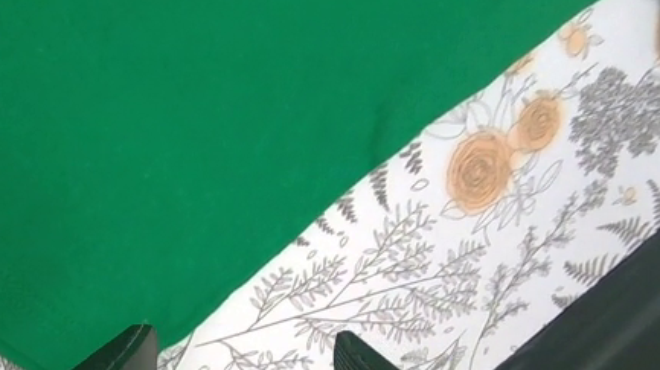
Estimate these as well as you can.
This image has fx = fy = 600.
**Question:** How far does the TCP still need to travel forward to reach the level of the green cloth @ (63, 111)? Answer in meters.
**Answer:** 0.092 m from the fingertips.

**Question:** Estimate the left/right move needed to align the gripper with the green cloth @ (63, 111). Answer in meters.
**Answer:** Maybe 0.063 m left.

